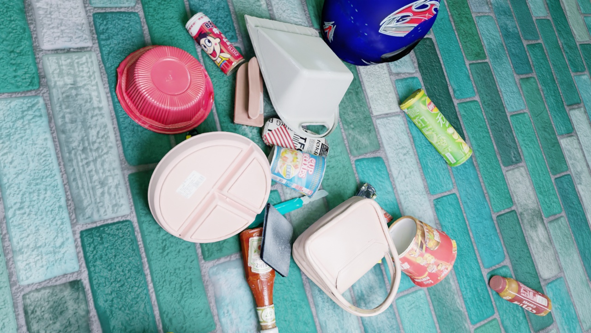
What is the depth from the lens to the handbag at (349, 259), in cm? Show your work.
Edges: (321, 217), (390, 304)
Real size across the line of sight ≈ 22.9 cm
Size in pixels = √((390 - 321)² + (304 - 217)²) = 111 px
Focal length ≈ 420 px
Depth = focal length · real size / size in pixels = 420 · 22.9 / 111 = 86.6 cm
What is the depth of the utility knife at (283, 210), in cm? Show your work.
Edges: (247, 227), (327, 191)
Real size across the line of sight ≈ 18.6 cm
Size in pixels = √((327 - 247)² + (227 - 191)²) = 88 px
Depth = focal length · real size / size in pixels = 420 · 18.6 / 88 = 88.8 cm
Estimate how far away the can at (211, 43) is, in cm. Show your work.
Edges: (191, 17), (236, 68)
Real size across the line of sight ≈ 14.4 cm
Size in pixels = √((236 - 191)² + (68 - 17)²) = 68 px
Depth = focal length · real size / size in pixels = 420 · 14.4 / 68 = 88.9 cm
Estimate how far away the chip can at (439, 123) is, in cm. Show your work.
Edges: (409, 96), (464, 161)
Real size across the line of sight ≈ 22.3 cm
Size in pixels = √((464 - 409)² + (161 - 96)²) = 85 px
Depth = focal length · real size / size in pixels = 420 · 22.3 / 85 = 110.2 cm
